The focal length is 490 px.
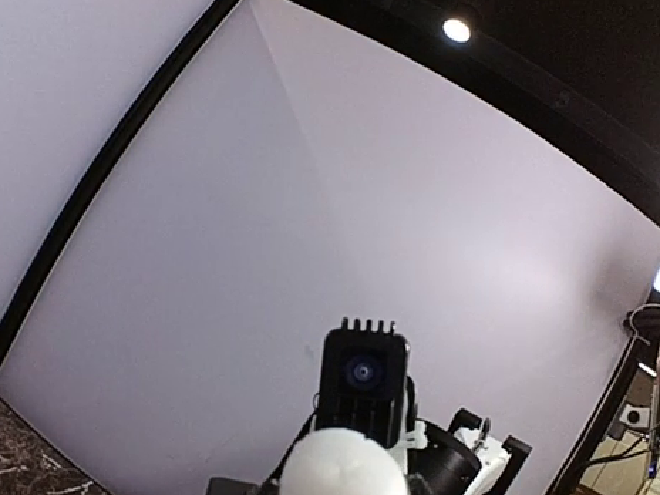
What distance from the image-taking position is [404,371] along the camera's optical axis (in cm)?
20.0

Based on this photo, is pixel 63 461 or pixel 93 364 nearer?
pixel 63 461

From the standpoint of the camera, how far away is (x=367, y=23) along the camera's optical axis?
9.721 feet

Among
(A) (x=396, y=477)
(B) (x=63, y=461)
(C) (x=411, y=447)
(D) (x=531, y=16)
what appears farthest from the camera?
(D) (x=531, y=16)

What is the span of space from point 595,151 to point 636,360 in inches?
94.62

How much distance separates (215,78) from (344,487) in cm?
91.3

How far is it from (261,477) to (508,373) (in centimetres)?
45.4

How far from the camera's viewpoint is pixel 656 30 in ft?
6.038

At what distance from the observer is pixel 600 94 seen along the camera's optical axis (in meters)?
2.477

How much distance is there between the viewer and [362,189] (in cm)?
83.2

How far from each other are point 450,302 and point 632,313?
1.145 feet

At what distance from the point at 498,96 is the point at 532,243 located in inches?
91.97

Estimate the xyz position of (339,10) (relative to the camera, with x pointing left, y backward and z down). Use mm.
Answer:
(-60, -2989, -1571)

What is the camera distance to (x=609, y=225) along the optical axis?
805mm

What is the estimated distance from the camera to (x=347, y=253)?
0.816 metres

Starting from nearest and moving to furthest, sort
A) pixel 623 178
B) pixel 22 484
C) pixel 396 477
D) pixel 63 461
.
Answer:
pixel 396 477 < pixel 22 484 < pixel 63 461 < pixel 623 178

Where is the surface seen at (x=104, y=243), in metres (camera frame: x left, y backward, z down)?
(0.414, -0.835, -0.006)

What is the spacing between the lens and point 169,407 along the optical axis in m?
0.783

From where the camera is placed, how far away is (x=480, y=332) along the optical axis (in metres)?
0.787

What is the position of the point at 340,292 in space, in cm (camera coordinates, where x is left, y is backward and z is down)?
(-1.8, -80.6, 7.4)

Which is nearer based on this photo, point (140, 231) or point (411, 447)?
point (411, 447)

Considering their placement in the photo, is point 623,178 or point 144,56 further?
point 623,178
